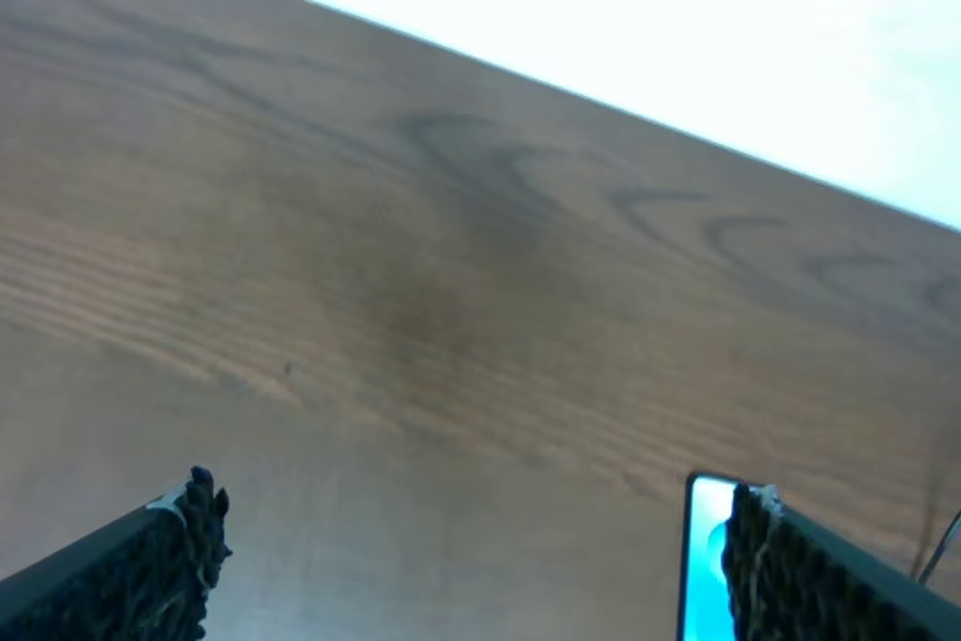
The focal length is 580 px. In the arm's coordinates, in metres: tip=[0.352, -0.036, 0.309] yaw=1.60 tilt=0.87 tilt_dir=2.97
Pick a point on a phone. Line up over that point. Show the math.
Phone: at (702, 611)
Spot straight below the gripper: (365, 547)
Gap right in the image ≈ 0.238 m
Gap up in the image ≈ -0.041 m
Image right, in the arm's axes = (cos(yaw), sin(yaw)) = (cos(1.60), sin(1.60)) = (-0.029, 1.000)
Image up, in the arm's axes = (-sin(yaw), cos(yaw)) = (-1.000, -0.029)
Move = gap right · image right + gap up · image up = 0.238 · (-0.029, 1.000) + (-0.041) · (-1.000, -0.029) = (0.034, 0.239) m
Goal = tip + move = (0.352, -0.036) + (0.034, 0.239) = (0.386, 0.203) m
Length of the move = √(0.034² + 0.239²) = 0.241 m
Lined up to begin with (within 0.02 m)? 0.241 ≥ 0.02, so no
